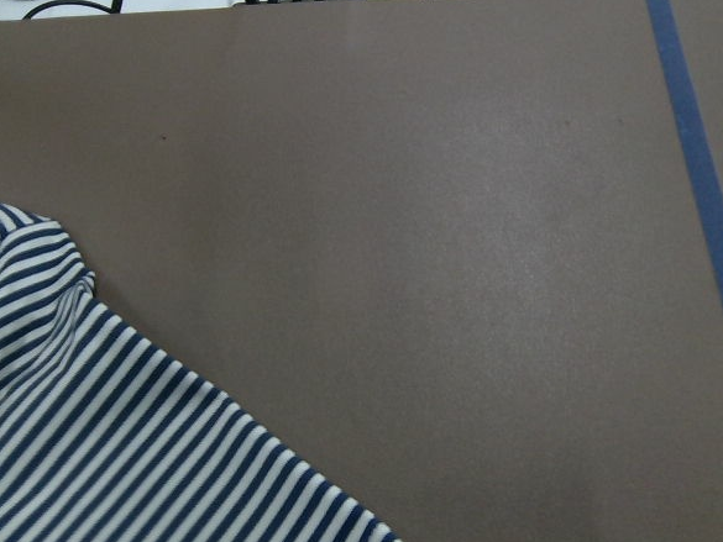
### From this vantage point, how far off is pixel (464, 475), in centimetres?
About 17.7 centimetres from the camera.

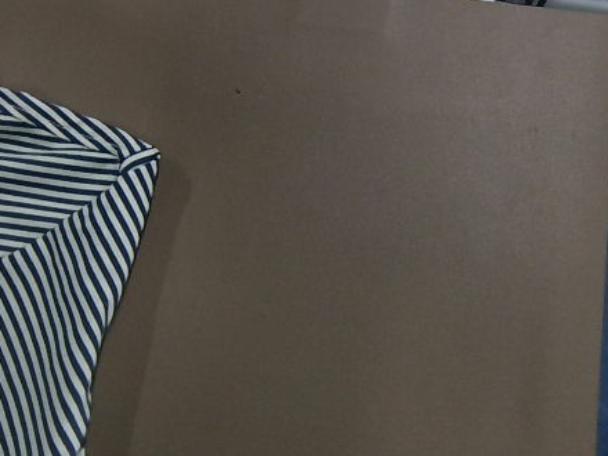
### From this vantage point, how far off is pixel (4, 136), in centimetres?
About 36.5 centimetres from the camera.

